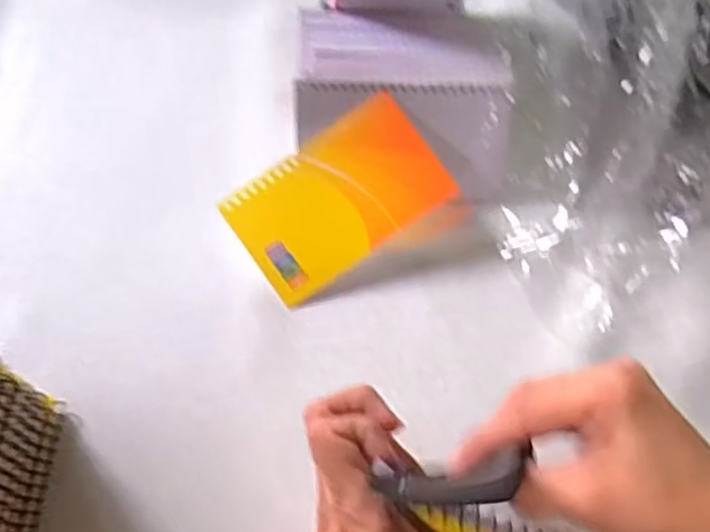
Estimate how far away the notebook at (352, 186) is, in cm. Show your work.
Edges: (252, 258), (424, 139)
Actual size ≈ 13.2 cm
Apparent size = √((424 - 252)² + (258 - 139)²) = 209 px
Focal length ≈ 730 px
Distance = focal length · actual size / apparent size = 730 · 13.2 / 209 = 46.1 cm
